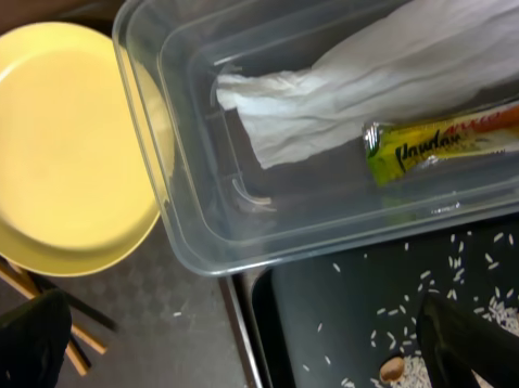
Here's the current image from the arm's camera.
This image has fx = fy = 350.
In this picture, the napkin @ [371, 75] is left of the gripper or right? Answer in JSON.

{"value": "right"}

Looking at this photo, what's the depth of the napkin @ [371, 75] (mm)? Answer in JSON.

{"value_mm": 217}

